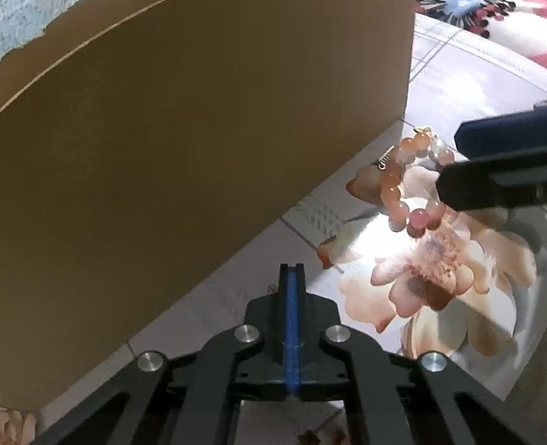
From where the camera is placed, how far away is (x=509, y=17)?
18.0cm

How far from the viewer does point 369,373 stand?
0.216 feet

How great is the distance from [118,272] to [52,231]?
0.106 feet

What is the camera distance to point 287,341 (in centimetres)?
8.2

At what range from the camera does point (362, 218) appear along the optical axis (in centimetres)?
14.0

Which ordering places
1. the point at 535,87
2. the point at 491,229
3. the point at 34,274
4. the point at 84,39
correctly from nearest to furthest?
the point at 34,274 → the point at 491,229 → the point at 535,87 → the point at 84,39

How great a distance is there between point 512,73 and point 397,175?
14.7 centimetres

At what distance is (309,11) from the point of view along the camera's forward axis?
0.078 meters

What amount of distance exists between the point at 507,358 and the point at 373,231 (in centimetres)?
8.6

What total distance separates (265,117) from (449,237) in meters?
0.098

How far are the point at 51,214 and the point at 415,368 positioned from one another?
0.339 ft

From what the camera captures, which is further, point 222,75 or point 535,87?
point 535,87

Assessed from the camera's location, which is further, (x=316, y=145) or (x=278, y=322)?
(x=316, y=145)

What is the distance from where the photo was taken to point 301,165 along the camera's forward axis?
0.131 metres

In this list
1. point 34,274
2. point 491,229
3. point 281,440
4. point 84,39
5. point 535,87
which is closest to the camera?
point 34,274

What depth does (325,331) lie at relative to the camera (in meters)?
0.084

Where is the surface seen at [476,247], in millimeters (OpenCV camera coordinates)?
(93, 13, 119)

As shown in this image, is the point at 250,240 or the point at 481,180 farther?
the point at 250,240

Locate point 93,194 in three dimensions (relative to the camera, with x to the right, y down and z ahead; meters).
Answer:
(-0.049, -0.007, 0.072)

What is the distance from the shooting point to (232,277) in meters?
0.137

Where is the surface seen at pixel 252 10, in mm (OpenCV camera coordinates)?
(-6, -55, 67)

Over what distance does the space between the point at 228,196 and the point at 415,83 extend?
159mm

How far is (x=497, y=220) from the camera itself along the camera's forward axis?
122 millimetres
